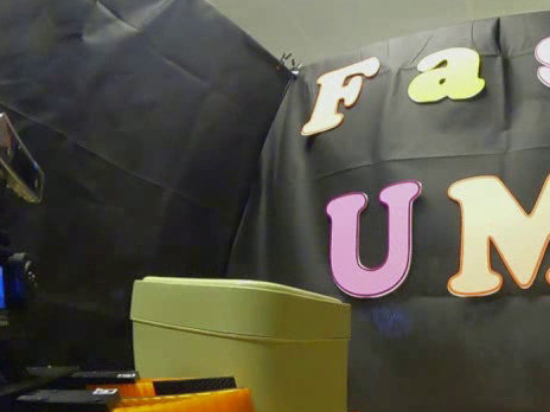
Input: Please determine whether the point at (522,79) is closer to the camera than the point at (323,201).
a. Yes b. No
Output: a
Input: Estimate, in the real 3D scene, the distance from the point at (343,368) to the point at (522,79).
a. 177.8cm b. 330.9cm c. 615.8cm d. 95.6cm
Output: d
Input: How far from the camera would you say the point at (478,133) is?
a. 85.1cm b. 52.9cm c. 136.9cm d. 220.0cm
Output: a
Input: In this image, which is closer: the point at (276,36) or the point at (255,313)?
a. the point at (255,313) b. the point at (276,36)
Output: a
Input: Compare the depth of the point at (343,368) and the point at (255,236). Which is farther?
a. the point at (255,236) b. the point at (343,368)
Output: a
